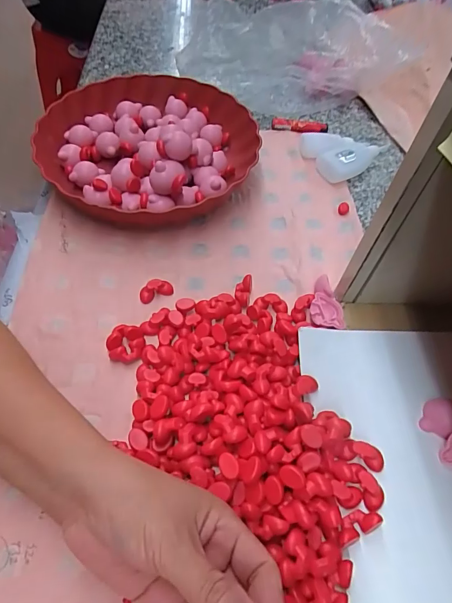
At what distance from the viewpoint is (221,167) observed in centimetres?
43.8

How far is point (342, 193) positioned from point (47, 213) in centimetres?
33.8

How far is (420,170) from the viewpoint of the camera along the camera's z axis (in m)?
0.233

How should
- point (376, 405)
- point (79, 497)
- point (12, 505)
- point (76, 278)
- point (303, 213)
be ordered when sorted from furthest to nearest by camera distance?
1. point (303, 213)
2. point (76, 278)
3. point (376, 405)
4. point (12, 505)
5. point (79, 497)

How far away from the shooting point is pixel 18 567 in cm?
24.8

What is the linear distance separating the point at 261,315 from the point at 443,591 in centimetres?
22.2

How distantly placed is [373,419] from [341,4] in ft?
1.767

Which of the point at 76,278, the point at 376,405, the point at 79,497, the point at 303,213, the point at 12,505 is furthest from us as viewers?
the point at 303,213

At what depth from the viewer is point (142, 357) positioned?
12.80 inches

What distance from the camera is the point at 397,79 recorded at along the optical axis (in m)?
0.532

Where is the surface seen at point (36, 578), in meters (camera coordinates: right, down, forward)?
(-0.120, 0.175, 0.246)

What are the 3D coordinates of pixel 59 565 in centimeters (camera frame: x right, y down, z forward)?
(-10.8, 17.0, 25.1)

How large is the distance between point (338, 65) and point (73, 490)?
0.587 m

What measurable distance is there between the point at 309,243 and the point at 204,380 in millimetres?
191

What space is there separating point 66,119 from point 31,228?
15.1 cm

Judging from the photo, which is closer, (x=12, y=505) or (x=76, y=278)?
(x=12, y=505)

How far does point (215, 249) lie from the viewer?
402mm

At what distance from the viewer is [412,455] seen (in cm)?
29.0

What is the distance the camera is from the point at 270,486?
0.860ft

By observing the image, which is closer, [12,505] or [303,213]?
[12,505]

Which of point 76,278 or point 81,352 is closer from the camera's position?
point 81,352

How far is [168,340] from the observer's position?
0.327m

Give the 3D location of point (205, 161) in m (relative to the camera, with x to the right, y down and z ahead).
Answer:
(-0.023, -0.153, 0.417)
